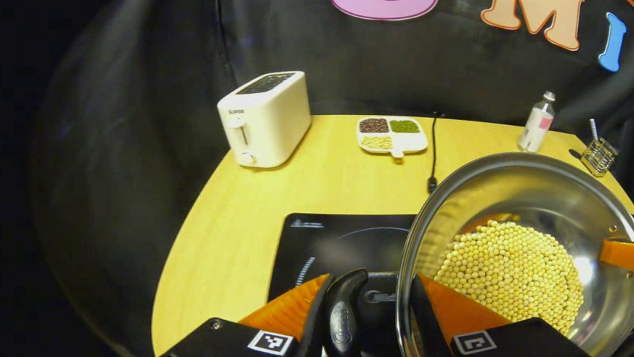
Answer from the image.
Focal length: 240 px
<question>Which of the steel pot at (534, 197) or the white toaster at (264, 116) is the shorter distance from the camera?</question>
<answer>the steel pot</answer>
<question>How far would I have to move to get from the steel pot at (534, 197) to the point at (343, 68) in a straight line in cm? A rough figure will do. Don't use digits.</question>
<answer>fifty-six centimetres</answer>
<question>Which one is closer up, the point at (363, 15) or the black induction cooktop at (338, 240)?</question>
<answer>the black induction cooktop at (338, 240)</answer>
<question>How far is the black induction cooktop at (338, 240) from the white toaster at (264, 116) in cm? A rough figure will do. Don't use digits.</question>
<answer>twenty-seven centimetres</answer>
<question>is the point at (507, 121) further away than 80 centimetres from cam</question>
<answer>no</answer>
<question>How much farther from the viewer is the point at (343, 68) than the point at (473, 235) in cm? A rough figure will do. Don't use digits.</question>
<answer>thirty-nine centimetres</answer>
